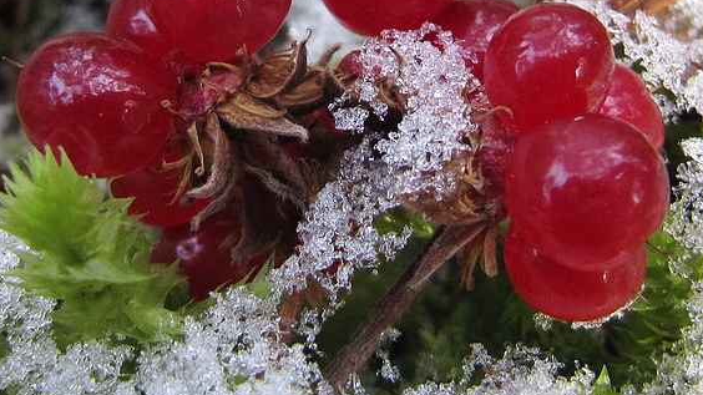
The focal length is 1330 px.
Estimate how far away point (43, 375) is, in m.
0.074
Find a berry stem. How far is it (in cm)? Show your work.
Location: (394, 305)
Edges: (330, 384), (459, 227)
Apparent span = sqrt((459 - 330)^2 + (384 - 227)^2) = 203 px
Real span ≈ 1.1 cm
Distance from the camera = focal length * real span / apparent span = 1330 * 1.1 / 203 = 7.2 cm
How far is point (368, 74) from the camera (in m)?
0.074
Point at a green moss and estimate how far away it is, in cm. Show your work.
Location: (87, 256)
Edges: (13, 171), (160, 338)
Apparent span = sqrt((160 - 13)^2 + (338 - 171)^2) = 222 px
Real span ≈ 1.2 cm
Distance from the camera = focal length * real span / apparent span = 1330 * 1.2 / 222 = 7.2 cm
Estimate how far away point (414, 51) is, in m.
0.075
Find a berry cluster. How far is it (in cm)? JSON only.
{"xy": [531, 91], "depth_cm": 7.0}
